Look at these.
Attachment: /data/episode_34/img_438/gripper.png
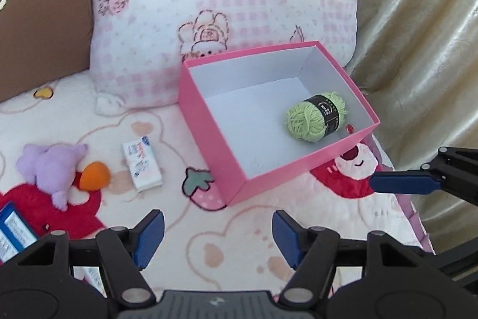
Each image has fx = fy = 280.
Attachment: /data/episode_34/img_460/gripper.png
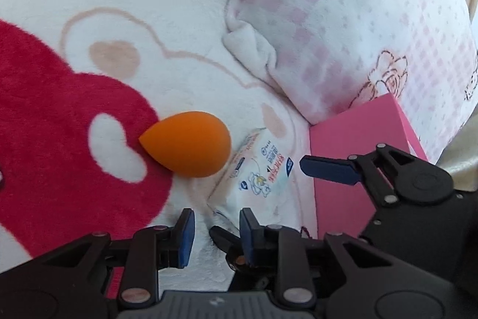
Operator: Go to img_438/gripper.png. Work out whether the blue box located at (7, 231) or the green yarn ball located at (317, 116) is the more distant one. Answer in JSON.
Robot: {"result": "green yarn ball"}
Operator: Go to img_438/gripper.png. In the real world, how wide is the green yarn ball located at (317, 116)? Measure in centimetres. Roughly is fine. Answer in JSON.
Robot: {"result_cm": 7}
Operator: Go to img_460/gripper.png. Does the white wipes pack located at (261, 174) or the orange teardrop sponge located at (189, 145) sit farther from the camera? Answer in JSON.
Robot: {"result": "white wipes pack"}
